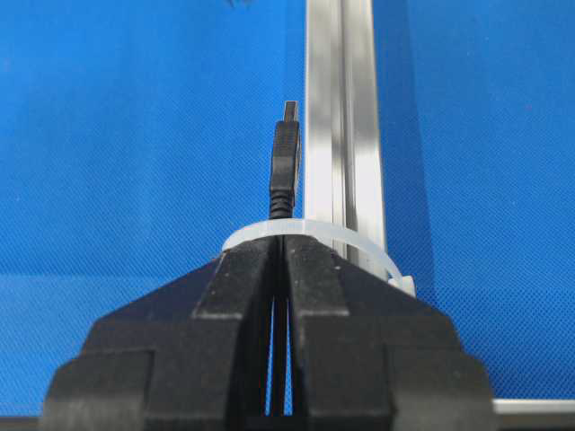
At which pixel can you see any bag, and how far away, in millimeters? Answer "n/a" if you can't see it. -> n/a
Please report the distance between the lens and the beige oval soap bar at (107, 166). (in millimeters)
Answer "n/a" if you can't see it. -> n/a
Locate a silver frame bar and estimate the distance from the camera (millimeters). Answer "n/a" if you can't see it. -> (345, 108), 253 mm
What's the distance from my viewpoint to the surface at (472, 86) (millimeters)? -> 282
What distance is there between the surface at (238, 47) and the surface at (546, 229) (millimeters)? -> 173
